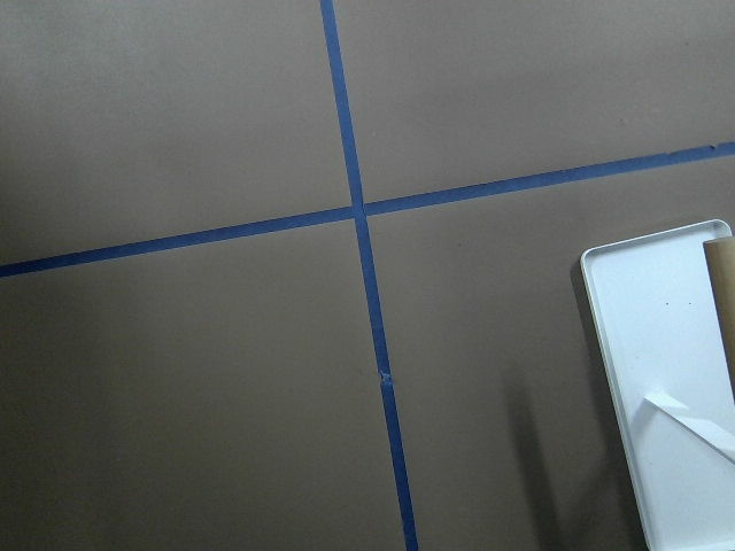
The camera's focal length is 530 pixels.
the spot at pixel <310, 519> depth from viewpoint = 43.2 centimetres
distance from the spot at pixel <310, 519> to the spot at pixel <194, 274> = 22.0 centimetres
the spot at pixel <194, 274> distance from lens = 43.9 centimetres
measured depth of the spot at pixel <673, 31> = 39.2 centimetres
